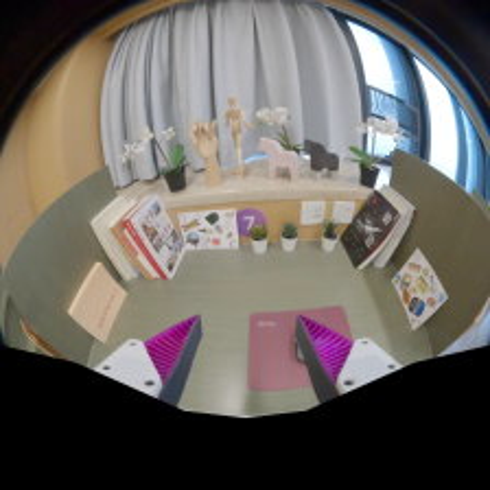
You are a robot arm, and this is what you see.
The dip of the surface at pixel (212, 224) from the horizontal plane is 79 deg.
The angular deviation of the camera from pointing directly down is 52 deg.
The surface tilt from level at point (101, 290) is 80 deg.
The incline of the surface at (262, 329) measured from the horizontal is 0 deg.
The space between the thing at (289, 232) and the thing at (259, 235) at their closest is 4.3 cm.
